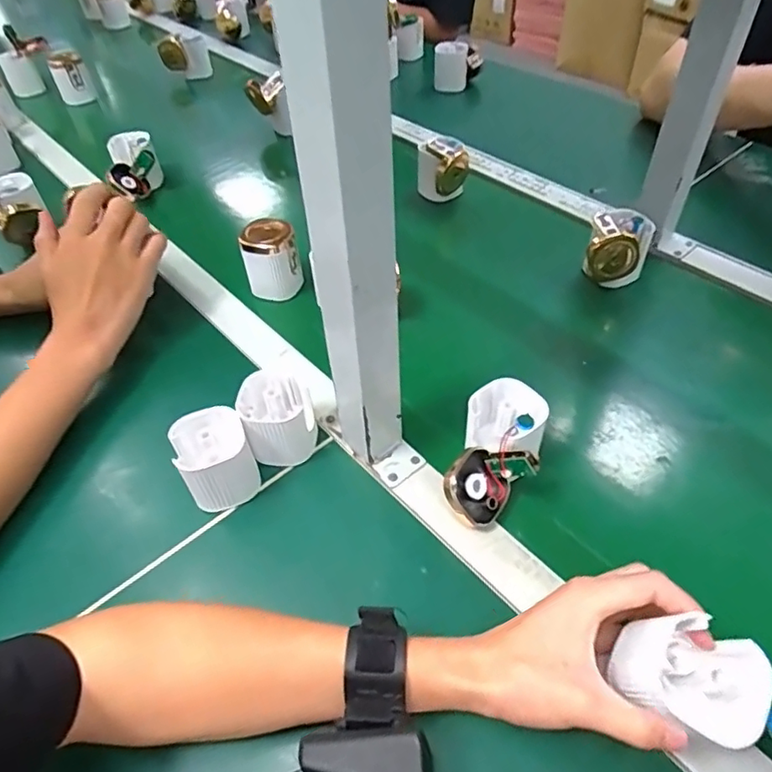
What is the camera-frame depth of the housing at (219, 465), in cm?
45.1
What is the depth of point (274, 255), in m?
0.60
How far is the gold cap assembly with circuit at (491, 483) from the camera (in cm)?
43.1
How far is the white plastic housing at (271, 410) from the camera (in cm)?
47.5
